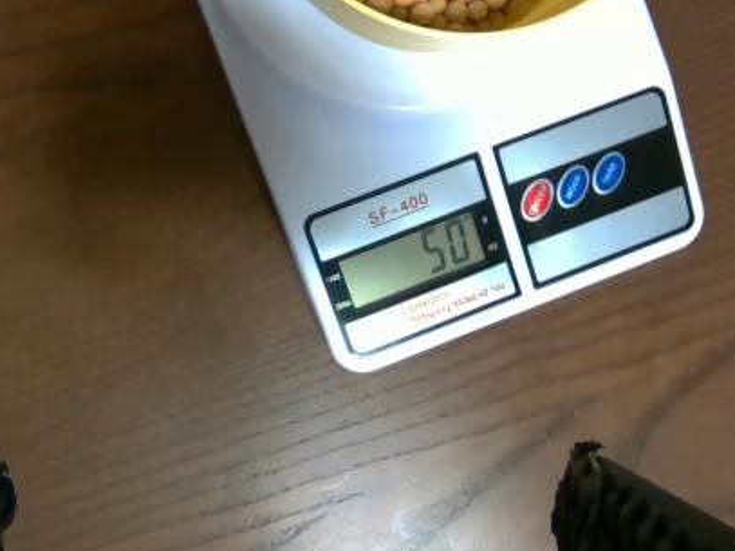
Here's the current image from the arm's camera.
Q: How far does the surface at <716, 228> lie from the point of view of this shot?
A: Approx. 25.9cm
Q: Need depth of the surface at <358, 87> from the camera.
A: Approx. 19.6cm
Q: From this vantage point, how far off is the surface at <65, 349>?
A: Approx. 21.1cm
